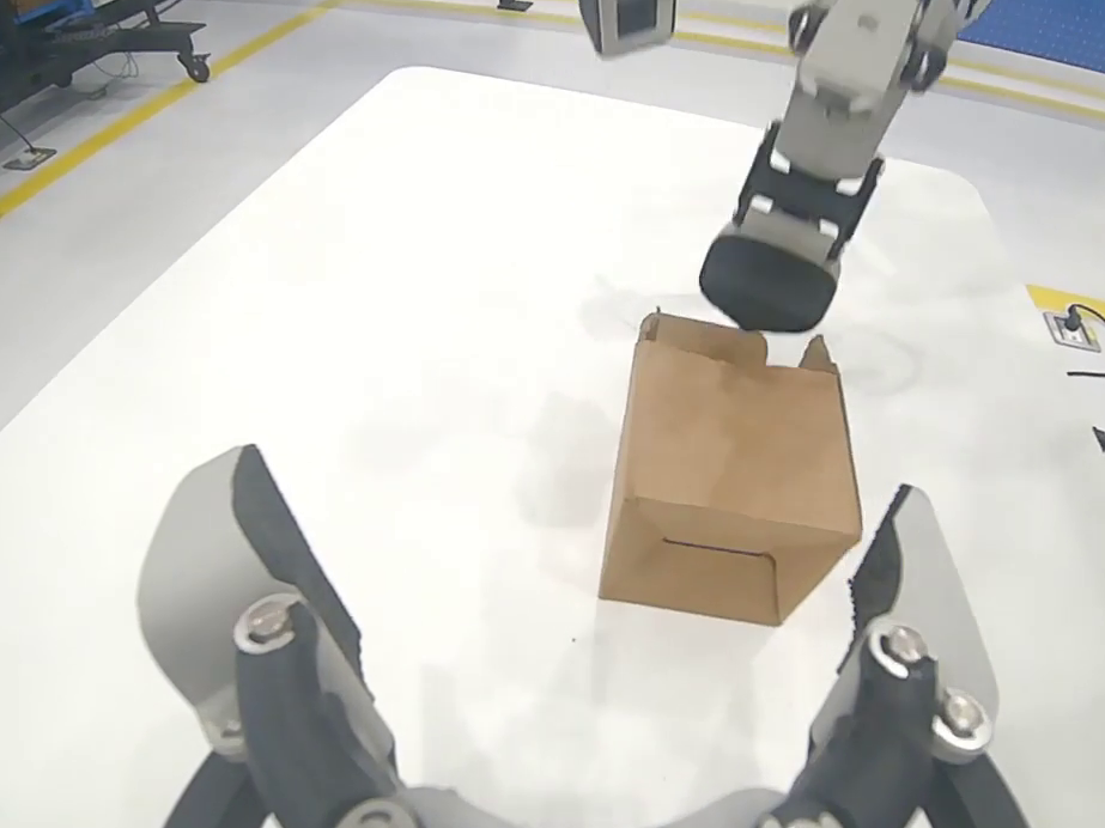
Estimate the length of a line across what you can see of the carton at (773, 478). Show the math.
True size: about 8.4 cm
Edges: (618, 455), (858, 491)
Size in the image = sqrt((858 - 618)^2 + (491 - 455)^2) = 243 px
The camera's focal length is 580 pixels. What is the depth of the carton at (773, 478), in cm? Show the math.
Depth = focal length * true size / size in the image = 580 * 8.4 / 243 = 20.0 cm
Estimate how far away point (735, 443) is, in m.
0.202
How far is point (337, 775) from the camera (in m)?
0.063
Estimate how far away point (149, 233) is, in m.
1.390
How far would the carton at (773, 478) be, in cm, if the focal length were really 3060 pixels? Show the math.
Depth = focal length * true size / size in the image = 3060 * 8.4 / 243 = 105.8 cm
